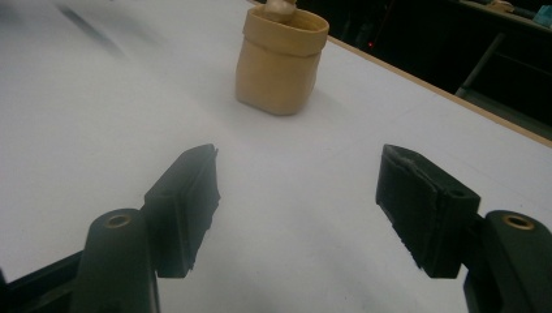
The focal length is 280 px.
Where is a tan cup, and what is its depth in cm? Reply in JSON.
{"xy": [283, 47], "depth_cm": 21.5}
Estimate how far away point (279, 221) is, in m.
0.167
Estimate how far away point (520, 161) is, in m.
0.292
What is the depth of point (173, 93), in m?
0.252
